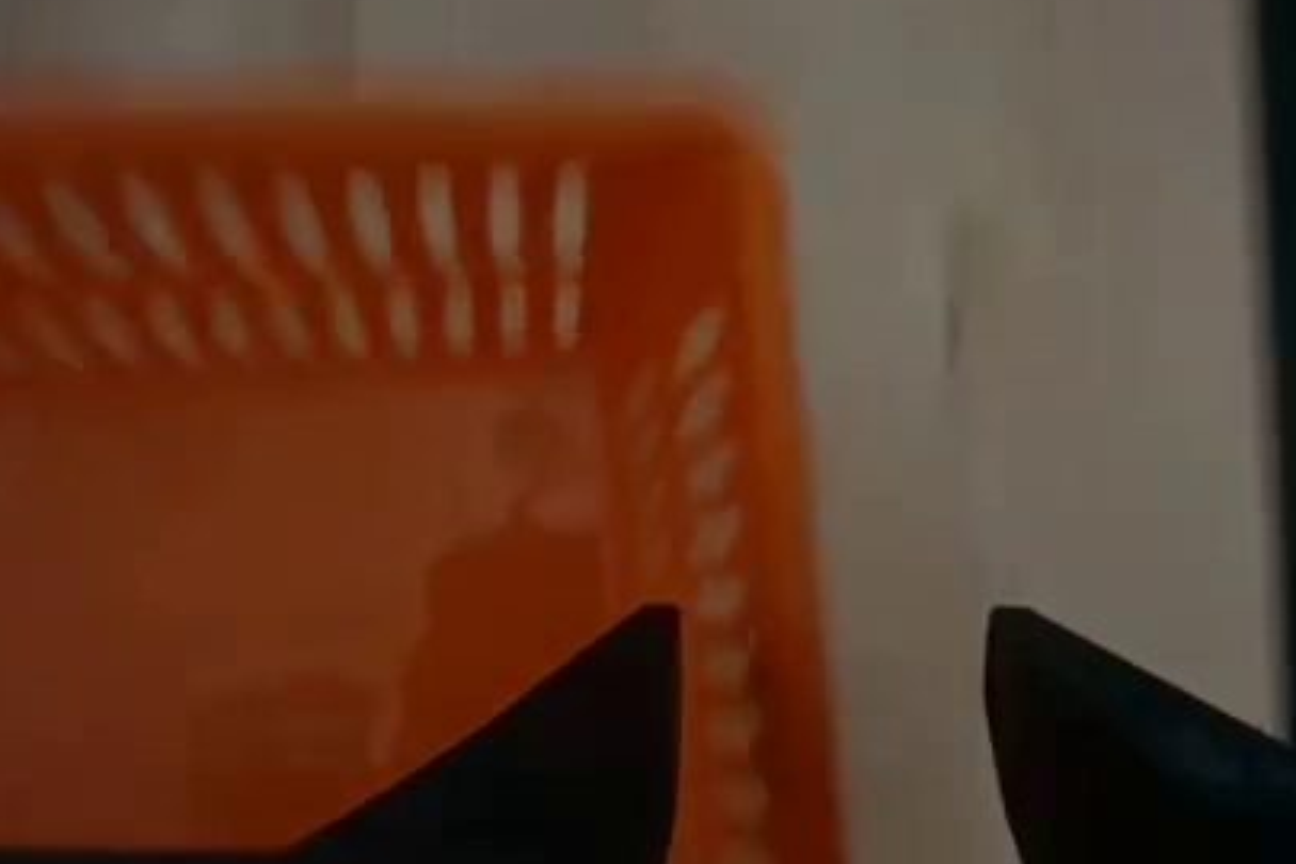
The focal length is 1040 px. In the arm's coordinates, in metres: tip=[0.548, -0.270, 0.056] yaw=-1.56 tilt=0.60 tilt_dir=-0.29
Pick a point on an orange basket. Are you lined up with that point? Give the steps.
Orange basket: at (254, 408)
Spot straight below the gripper: (766, 678)
Gap right in the picture ≈ -0.073 m
Gap up in the picture ≈ 0.037 m
Picture right, in the arm's axes = (cos(yaw), sin(yaw)) = (cos(-1.56), sin(-1.56)) = (0.011, -1.000)
Picture up, in the arm's axes = (-sin(yaw), cos(yaw)) = (1.000, 0.011)
Move = gap right × picture right + gap up × picture up = -0.073 × (0.011, -1.000) + 0.037 × (1.000, 0.011) = (0.036, 0.073) m
New position = tip + move = (0.548, -0.270) + (0.036, 0.073) = (0.584, -0.197) m
Distance to move = √(0.036² + 0.073²) = 0.081 m
Lined up (within 0.02 m)? 0.081 ≥ 0.02, so no
